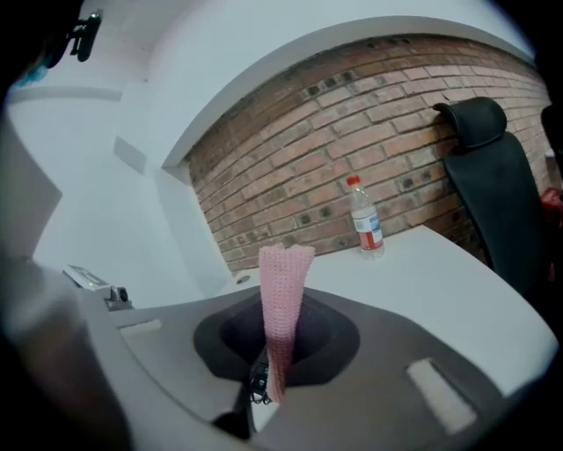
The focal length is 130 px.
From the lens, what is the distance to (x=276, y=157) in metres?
0.459

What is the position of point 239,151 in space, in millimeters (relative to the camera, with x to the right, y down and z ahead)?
(-175, -288, 507)

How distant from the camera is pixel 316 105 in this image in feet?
1.194

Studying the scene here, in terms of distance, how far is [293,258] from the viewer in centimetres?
7.4

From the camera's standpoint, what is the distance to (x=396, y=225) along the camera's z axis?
1.182 feet

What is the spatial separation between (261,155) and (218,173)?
0.240m

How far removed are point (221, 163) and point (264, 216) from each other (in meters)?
0.321

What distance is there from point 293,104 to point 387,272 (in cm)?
58.7

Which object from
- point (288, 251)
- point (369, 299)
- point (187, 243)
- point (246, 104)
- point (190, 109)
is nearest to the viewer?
point (288, 251)

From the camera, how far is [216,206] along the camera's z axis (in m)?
0.621

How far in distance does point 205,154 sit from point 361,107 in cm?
69.5

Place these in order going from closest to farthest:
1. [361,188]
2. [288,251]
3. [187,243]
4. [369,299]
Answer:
1. [288,251]
2. [369,299]
3. [361,188]
4. [187,243]

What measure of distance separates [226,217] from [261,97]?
54.4 cm

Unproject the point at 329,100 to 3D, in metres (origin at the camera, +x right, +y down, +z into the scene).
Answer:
(0.160, -0.400, 0.345)

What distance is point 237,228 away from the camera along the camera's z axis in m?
0.600

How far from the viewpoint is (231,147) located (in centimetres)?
51.6

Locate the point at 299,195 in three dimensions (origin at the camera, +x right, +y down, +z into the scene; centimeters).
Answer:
(6.2, -8.8, 46.2)

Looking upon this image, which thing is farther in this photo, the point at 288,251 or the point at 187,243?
the point at 187,243

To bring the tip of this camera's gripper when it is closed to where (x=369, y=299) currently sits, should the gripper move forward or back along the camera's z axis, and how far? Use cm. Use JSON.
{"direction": "forward", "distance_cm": 10.5}

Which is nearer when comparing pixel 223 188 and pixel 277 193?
pixel 277 193

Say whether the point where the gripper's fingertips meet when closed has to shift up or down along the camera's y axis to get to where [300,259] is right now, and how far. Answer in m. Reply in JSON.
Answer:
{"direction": "up", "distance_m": 0.030}

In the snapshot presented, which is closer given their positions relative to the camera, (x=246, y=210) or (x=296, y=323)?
(x=296, y=323)

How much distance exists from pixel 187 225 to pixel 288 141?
0.602m

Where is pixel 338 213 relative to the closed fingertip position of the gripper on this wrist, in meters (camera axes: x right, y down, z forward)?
(0.196, -0.075, 0.320)

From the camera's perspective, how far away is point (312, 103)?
14.39 inches

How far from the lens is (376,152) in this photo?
338 millimetres

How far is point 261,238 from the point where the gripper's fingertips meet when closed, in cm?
46.3
